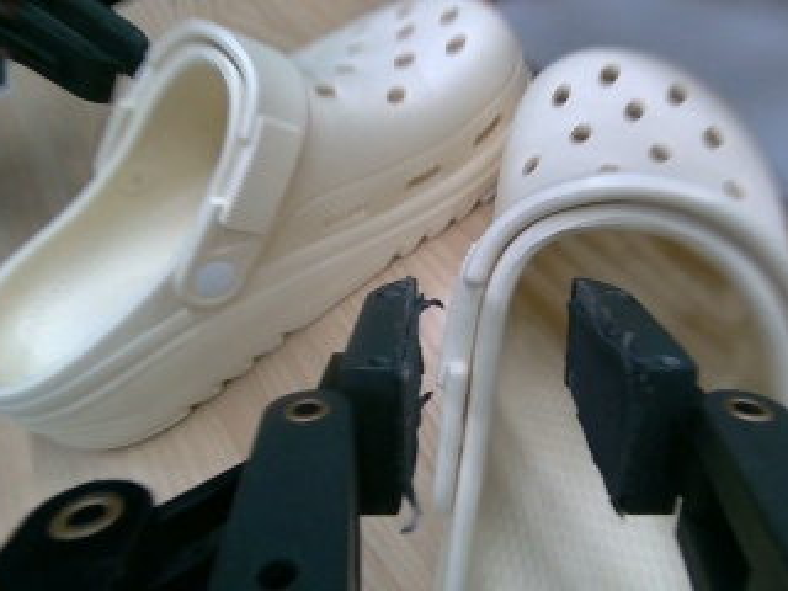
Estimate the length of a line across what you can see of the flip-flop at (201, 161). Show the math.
Physical size ≈ 11.5 cm
Edge pixels: (139, 74), (314, 318)
Size in pixels = √((314 - 139)² + (318 - 74)²) = 300 px
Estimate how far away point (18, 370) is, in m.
0.20
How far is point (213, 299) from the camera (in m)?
0.19
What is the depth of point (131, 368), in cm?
18.7
